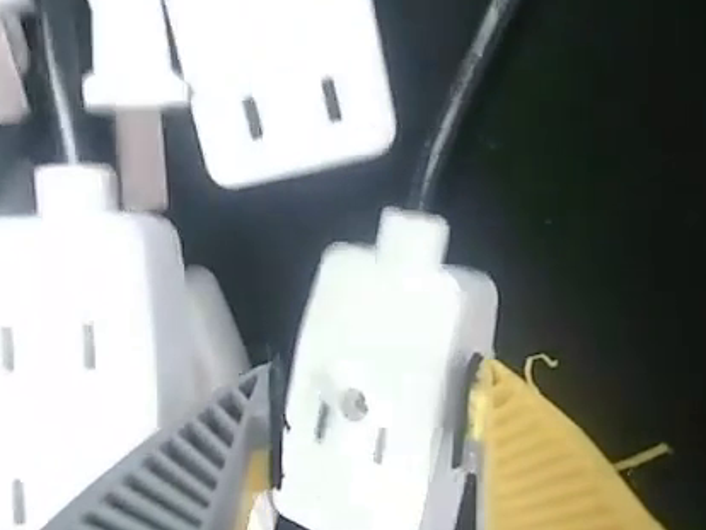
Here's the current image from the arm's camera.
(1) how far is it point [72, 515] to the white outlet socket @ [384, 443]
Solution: 5.9 cm
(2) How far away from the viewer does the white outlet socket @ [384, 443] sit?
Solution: 13.6 cm
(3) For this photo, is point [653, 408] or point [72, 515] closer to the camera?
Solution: Point [72, 515]
